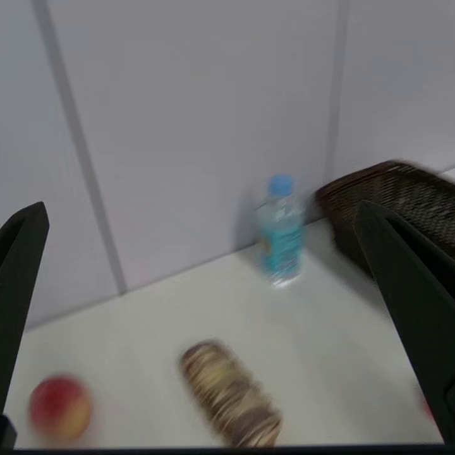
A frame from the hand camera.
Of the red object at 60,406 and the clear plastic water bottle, the clear plastic water bottle is taller.
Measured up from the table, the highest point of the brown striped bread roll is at 0.043 m.
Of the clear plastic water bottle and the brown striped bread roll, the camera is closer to the brown striped bread roll.
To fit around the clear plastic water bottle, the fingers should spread 0.062 m.
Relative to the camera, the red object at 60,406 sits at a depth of 0.458 m.
